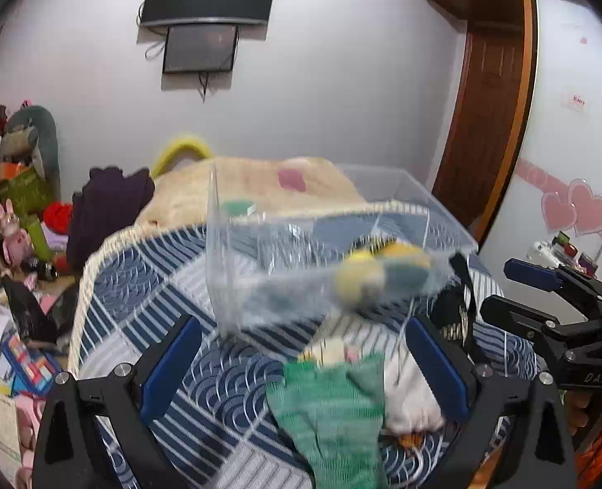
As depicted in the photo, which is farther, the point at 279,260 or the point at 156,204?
the point at 156,204

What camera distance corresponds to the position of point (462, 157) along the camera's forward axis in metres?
1.796

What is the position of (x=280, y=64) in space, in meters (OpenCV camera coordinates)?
(-0.129, -1.085, 1.245)

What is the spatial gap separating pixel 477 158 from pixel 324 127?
1.312 meters

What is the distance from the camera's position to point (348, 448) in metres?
0.107

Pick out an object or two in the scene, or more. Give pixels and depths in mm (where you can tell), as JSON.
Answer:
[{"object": "blue-and-white patterned bedspread", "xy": [172, 276], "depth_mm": 231}, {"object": "clear plastic bin", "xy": [304, 247]}, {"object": "green knitted cloth", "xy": [332, 428], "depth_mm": 112}, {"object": "cream blanket", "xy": [262, 185], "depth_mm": 742}]

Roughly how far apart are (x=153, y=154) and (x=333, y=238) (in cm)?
144.8

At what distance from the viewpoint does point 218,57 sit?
41.03 inches

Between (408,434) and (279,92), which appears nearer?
(408,434)

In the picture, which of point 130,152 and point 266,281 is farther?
point 130,152

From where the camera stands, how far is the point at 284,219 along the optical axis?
318 millimetres

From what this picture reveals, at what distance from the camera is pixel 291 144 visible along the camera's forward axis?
62.70 inches

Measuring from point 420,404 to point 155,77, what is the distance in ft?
5.390

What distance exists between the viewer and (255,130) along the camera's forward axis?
57.02 inches

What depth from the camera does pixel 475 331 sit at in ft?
0.745

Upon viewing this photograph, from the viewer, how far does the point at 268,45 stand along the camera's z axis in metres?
1.144

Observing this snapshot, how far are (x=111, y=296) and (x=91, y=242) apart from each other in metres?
0.468

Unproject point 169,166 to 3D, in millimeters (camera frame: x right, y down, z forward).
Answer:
(-804, -478, 1346)
